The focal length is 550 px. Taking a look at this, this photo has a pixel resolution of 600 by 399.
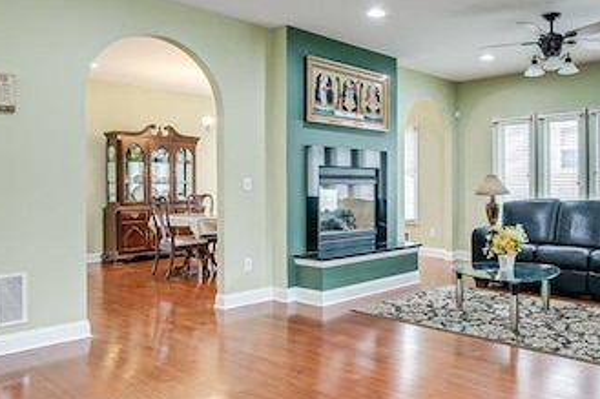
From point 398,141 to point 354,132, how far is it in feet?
3.44

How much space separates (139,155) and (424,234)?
15.4ft

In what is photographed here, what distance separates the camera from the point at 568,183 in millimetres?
6974

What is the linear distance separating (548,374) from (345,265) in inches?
104

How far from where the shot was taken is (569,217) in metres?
5.93

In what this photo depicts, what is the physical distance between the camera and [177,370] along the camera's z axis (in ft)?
12.2

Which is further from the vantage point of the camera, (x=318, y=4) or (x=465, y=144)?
(x=465, y=144)

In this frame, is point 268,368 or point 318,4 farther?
point 318,4

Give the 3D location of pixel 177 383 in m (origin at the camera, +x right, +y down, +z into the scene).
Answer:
(-0.70, 1.10, 3.47)

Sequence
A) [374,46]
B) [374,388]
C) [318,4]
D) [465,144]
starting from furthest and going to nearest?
[465,144] → [374,46] → [318,4] → [374,388]

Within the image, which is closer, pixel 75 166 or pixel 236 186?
pixel 75 166

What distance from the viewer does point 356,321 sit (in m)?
4.80

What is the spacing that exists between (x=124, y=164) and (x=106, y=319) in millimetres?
4059

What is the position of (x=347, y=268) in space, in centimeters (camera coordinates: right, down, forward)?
(52, 71, 567)

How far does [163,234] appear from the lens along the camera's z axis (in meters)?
7.72

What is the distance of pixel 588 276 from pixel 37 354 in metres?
4.81

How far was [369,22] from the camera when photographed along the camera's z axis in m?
5.42

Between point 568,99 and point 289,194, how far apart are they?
4146 millimetres

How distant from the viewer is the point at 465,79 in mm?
8114

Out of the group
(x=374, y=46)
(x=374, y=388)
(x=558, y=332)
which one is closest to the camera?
(x=374, y=388)

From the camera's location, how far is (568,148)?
22.9ft

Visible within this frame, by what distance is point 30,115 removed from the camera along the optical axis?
14.0ft

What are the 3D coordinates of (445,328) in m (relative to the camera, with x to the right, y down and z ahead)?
(1.21, 1.06, 4.36)
